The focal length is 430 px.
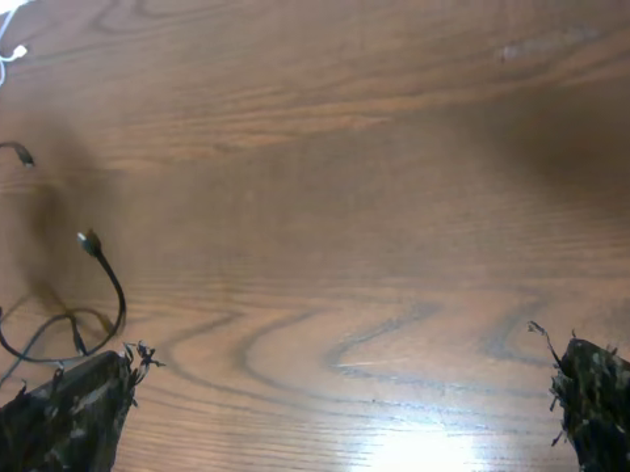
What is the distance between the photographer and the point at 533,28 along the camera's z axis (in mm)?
368

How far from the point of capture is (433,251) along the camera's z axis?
0.364 m

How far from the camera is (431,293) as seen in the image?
0.358 metres

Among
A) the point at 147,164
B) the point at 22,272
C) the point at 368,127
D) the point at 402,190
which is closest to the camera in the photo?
the point at 402,190

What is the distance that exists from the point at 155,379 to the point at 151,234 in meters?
0.162

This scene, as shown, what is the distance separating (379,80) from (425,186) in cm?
12.4

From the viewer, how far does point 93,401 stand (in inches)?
3.26

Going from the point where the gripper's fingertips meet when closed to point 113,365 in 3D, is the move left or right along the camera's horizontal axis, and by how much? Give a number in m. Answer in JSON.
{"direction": "left", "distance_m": 0.046}

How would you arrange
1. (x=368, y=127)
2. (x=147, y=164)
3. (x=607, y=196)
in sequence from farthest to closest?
(x=147, y=164) → (x=368, y=127) → (x=607, y=196)

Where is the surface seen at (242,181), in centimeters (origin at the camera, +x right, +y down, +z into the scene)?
(-7.8, -5.9, 46.4)

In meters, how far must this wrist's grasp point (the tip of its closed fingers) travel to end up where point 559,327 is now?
0.285

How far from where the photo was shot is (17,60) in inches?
27.62

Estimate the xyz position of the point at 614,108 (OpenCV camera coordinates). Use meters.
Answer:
(0.241, -0.103, 0.327)

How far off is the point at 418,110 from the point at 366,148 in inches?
2.34

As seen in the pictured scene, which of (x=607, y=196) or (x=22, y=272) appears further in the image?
(x=22, y=272)

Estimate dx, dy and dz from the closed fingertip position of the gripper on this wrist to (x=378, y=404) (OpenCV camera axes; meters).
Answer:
(0.050, 0.108, 0.262)

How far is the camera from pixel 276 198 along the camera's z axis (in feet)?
1.450

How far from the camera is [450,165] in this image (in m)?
0.373

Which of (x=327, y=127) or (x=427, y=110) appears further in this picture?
(x=327, y=127)

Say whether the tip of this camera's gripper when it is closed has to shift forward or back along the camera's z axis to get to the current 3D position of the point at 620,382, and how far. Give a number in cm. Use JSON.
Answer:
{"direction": "back", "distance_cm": 2.3}

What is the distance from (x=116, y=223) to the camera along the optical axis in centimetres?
53.0

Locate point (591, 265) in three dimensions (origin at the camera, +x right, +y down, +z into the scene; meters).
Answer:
(0.210, 0.022, 0.312)

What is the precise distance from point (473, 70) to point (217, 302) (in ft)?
1.105

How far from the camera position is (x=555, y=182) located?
0.334 metres

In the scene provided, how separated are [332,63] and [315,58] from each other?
0.075 feet

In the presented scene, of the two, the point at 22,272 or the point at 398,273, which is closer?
the point at 398,273

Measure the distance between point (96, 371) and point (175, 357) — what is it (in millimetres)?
395
